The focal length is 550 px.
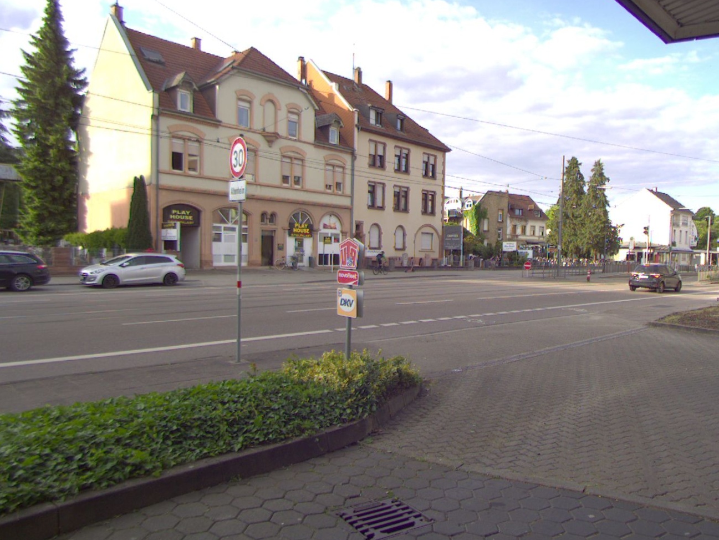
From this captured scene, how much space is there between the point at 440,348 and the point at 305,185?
109ft

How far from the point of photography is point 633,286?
2822cm

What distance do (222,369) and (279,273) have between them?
2557cm

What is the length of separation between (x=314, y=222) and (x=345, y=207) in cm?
352

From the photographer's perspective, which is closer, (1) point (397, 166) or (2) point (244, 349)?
(2) point (244, 349)

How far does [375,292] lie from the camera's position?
2145cm

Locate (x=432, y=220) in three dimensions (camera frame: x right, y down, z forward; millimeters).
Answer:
(7163, -4632, 52495)

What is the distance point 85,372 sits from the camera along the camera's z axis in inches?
302

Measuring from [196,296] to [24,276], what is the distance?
28.6ft

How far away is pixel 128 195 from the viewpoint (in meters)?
33.5

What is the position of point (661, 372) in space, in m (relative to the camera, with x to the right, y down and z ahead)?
(4.34, 1.42, 7.42)

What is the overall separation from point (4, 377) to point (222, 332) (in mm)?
4599

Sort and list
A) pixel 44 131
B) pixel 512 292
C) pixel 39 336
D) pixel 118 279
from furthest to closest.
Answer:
pixel 44 131 > pixel 118 279 > pixel 512 292 > pixel 39 336

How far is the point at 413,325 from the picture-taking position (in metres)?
13.1

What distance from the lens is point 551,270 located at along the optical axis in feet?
138

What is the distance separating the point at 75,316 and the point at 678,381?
12.5 m

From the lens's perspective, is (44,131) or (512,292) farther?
(44,131)

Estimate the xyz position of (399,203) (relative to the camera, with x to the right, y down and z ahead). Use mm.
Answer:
(3733, -5817, 49600)

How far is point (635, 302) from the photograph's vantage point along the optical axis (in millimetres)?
19061

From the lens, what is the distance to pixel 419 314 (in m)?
14.9

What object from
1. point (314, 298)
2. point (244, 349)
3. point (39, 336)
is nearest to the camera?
point (244, 349)

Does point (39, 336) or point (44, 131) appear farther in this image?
point (44, 131)

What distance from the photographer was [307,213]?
4240cm
